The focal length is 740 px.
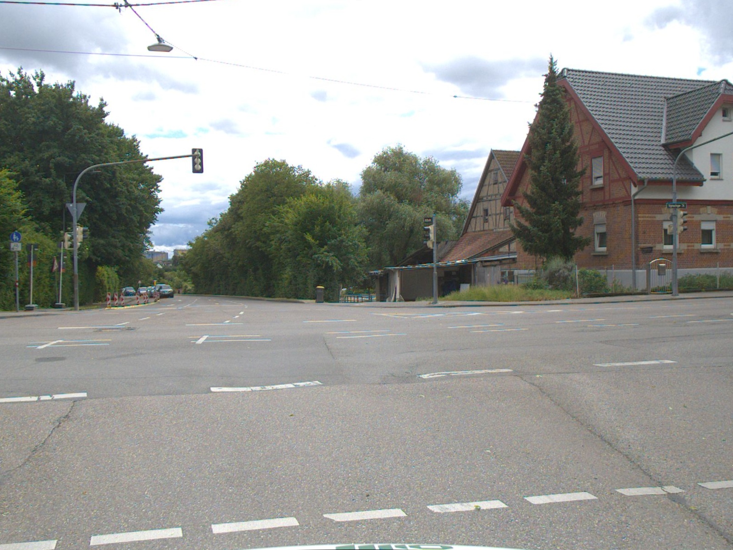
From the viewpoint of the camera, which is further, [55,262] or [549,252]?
[55,262]

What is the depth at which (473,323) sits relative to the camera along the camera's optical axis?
59.4ft

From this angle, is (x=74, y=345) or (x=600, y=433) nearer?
(x=600, y=433)

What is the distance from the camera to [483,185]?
60.7m

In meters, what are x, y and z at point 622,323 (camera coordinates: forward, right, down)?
(17.72, 6.09, 1.11)

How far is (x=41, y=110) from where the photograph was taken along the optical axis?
47.0 m

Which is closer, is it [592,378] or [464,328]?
[592,378]

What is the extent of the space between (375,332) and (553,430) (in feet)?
32.0

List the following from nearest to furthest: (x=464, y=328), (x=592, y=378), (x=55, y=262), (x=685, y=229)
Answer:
(x=592, y=378), (x=464, y=328), (x=685, y=229), (x=55, y=262)

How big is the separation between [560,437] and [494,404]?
59.9 inches

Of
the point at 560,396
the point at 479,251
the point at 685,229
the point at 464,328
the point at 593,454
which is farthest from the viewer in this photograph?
the point at 479,251

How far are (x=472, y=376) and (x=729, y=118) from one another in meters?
29.8

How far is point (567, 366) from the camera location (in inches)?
439

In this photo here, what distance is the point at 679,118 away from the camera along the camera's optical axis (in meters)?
35.0

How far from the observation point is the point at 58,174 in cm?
4661

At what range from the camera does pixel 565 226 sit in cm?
3417

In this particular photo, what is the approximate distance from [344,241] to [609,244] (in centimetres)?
1810

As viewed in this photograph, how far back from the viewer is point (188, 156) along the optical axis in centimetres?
3110

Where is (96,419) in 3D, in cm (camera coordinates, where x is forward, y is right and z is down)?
(747, -273, 140)

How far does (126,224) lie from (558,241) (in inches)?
1229

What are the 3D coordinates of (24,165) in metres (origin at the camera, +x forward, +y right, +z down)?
(45.43, -21.13, -6.44)

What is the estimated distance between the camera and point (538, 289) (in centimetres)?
3000

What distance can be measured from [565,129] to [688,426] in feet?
93.6
